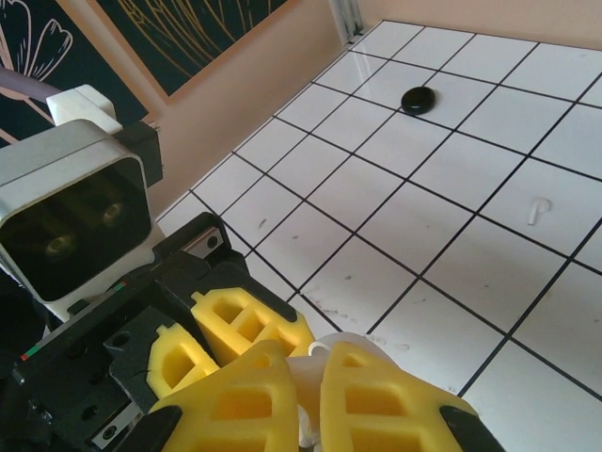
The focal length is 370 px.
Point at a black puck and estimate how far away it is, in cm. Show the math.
Pixel: (419, 99)
Edge pixels: (401, 105), (436, 96)
Span in pixels = sqrt((436 - 401)**2 + (105 - 96)**2) = 36 px
Real span ~ 5.0 cm
Depth = focal length * real span / span in pixels = 370 * 5.0 / 36 = 51.4 cm
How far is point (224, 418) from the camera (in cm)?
7.1
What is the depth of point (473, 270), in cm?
38.3
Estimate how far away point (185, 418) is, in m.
0.060
